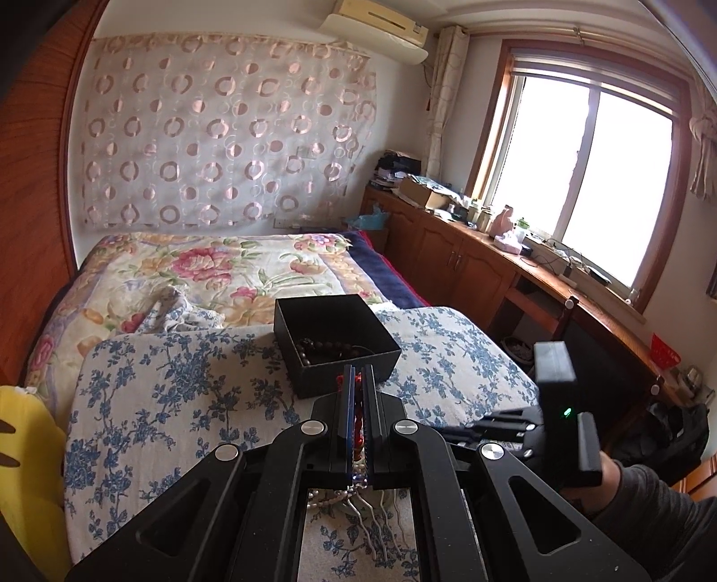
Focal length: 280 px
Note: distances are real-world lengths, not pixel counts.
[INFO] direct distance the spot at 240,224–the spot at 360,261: 3.8 feet
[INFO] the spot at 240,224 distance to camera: 6.3 feet
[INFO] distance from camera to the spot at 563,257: 4.2 feet
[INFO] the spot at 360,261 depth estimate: 4.5 feet
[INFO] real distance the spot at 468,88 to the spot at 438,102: 1.0 feet
